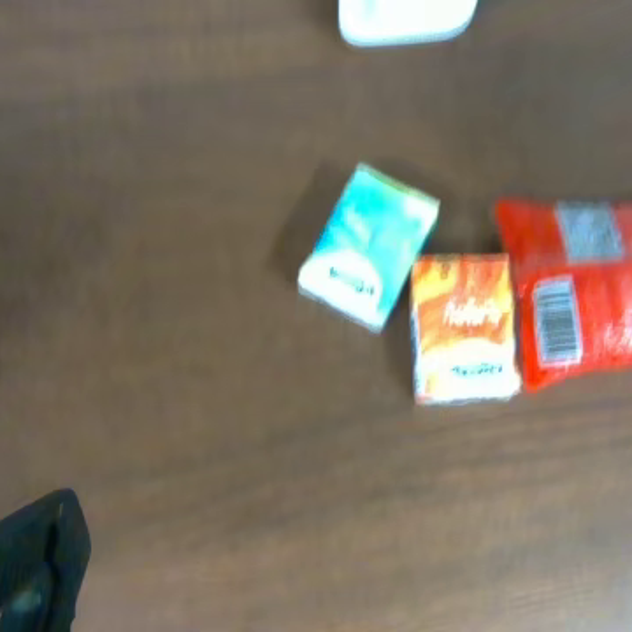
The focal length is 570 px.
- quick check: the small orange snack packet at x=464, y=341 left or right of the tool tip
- Right, I think.
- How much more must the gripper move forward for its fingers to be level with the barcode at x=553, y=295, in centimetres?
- Around 20.7 centimetres forward.
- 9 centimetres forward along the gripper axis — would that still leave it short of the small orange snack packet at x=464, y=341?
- yes
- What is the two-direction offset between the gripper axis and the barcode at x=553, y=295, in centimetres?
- In the gripper's frame, pointing the fingers straight at the barcode at x=553, y=295 calls for a shift of 9.8 centimetres right and 5.1 centimetres down.
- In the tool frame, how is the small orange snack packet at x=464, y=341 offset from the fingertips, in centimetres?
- You'd move 5.0 centimetres right, 7.0 centimetres down and 19.1 centimetres forward.
